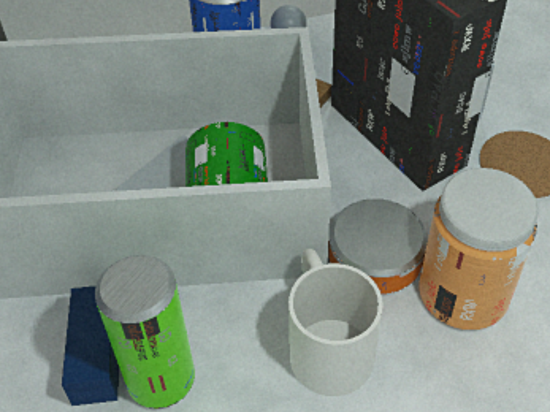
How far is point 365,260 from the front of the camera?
0.635m

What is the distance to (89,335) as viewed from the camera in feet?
1.957

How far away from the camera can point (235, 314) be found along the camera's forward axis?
0.647 m

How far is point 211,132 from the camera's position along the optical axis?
0.668 meters

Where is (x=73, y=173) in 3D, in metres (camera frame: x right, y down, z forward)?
(-0.197, -0.032, 0.750)

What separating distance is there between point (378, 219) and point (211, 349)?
180 millimetres

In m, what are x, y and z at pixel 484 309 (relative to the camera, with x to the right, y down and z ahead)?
(0.167, 0.083, 0.600)

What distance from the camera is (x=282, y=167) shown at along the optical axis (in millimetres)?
748

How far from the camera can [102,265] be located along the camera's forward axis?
0.636m

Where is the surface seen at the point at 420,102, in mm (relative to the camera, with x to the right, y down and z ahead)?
(129, -92, 658)

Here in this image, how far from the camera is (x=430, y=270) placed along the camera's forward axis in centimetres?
60.5

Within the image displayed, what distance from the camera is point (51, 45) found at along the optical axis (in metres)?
0.694

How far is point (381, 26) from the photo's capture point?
2.155 feet
